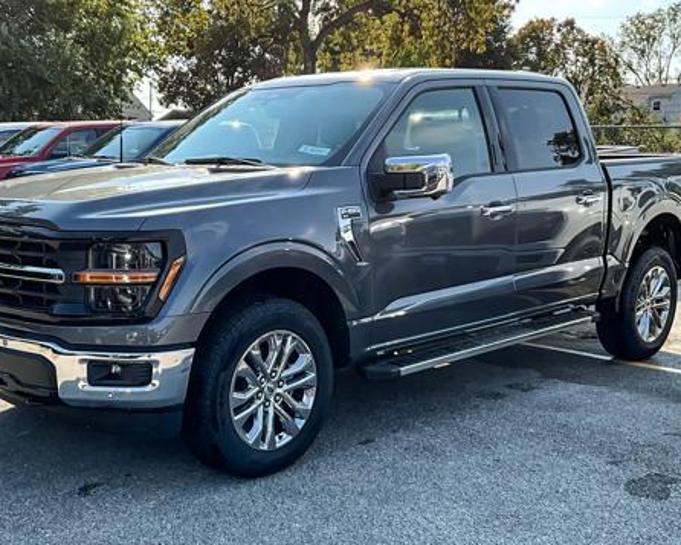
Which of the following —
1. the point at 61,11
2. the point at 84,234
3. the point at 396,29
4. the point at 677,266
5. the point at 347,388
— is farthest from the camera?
the point at 396,29

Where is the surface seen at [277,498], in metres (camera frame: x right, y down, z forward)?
(-0.28, 1.01, 3.88)

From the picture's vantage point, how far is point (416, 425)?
4.93m

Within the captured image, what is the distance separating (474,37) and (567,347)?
2764 cm

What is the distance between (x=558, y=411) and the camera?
519 cm

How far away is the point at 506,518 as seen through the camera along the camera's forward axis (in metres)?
3.70

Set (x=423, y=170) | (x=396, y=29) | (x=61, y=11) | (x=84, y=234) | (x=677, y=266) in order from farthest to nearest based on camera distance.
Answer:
(x=396, y=29) > (x=61, y=11) > (x=677, y=266) > (x=423, y=170) > (x=84, y=234)

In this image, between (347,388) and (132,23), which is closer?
(347,388)

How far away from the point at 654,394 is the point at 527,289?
1097 mm

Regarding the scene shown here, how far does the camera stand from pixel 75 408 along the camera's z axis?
12.0 feet

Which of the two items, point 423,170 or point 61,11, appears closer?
point 423,170

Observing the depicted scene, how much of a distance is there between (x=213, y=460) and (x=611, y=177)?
350 centimetres

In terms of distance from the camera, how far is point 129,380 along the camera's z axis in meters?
3.62

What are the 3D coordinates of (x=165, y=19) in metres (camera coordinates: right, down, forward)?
(-7.59, -10.99, 38.06)

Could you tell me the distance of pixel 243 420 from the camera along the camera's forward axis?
4.00 meters

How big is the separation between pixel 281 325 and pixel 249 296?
8.1 inches

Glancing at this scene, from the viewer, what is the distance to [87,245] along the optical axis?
361 centimetres

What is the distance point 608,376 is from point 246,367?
3066 mm

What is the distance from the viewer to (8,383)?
12.5 ft

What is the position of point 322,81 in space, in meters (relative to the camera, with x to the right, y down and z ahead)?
(-0.10, -1.12, 5.18)

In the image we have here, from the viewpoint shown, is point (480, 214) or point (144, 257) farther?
point (480, 214)

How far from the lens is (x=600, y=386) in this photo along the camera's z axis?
5740 mm

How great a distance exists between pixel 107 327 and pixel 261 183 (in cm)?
103
